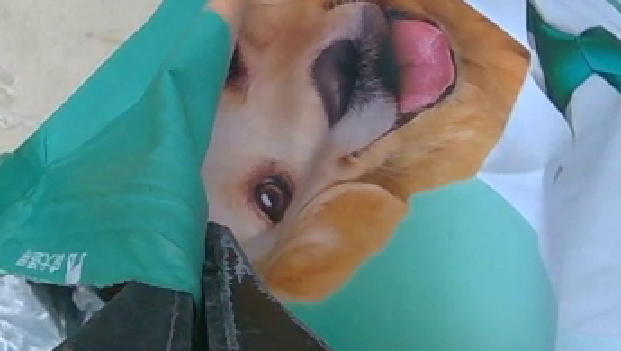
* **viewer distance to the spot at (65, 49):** 43.1 cm
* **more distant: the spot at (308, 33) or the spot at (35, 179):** the spot at (308, 33)
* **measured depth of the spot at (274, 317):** 10.2 cm
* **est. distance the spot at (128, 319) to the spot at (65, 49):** 36.5 cm
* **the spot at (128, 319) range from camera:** 9.7 cm
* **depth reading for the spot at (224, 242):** 13.7 cm
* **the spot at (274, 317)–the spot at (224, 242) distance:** 3.7 cm
